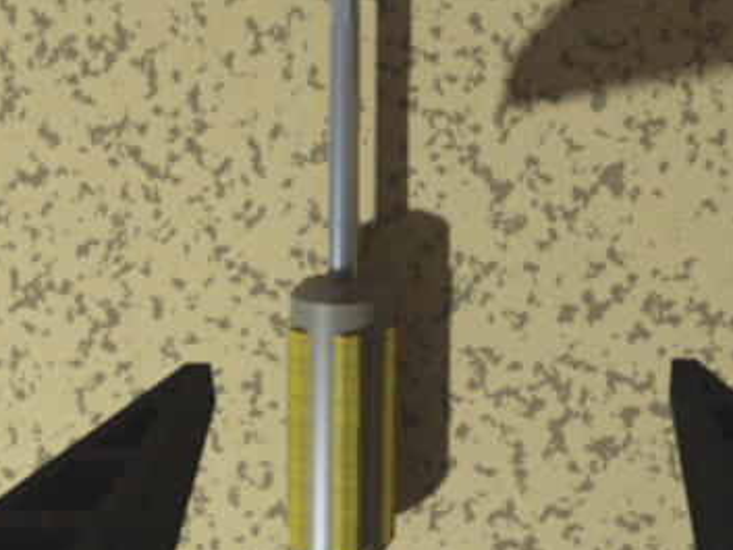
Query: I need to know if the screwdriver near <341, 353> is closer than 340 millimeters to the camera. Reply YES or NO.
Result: YES
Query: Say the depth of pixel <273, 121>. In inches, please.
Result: about 10.2 inches
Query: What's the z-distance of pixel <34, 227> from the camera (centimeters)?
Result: about 27.8 centimeters
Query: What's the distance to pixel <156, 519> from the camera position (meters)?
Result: about 0.165 meters
